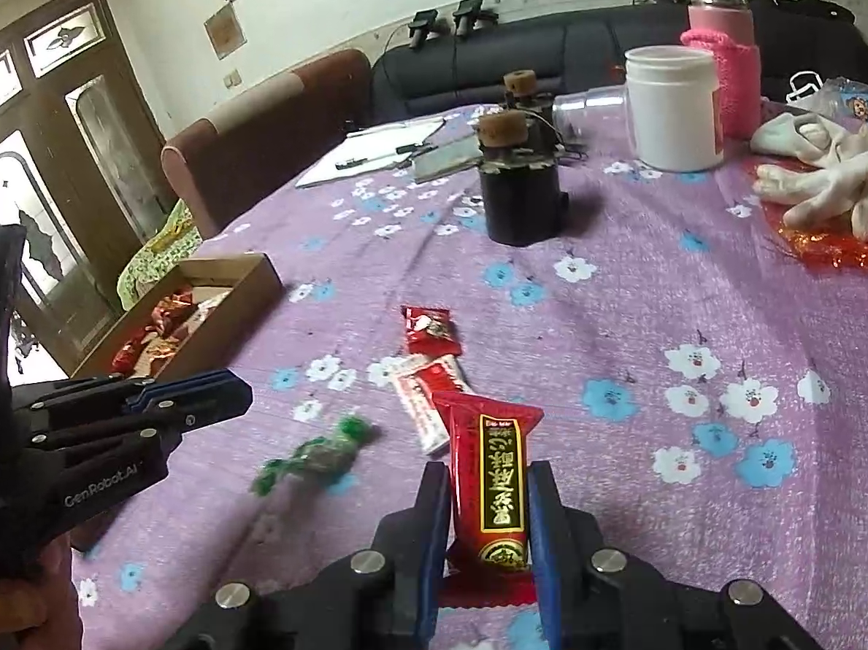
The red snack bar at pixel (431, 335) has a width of 3 centimetres.
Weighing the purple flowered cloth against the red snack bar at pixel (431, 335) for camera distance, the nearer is the purple flowered cloth.
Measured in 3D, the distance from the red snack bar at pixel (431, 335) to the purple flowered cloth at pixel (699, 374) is 15 centimetres.
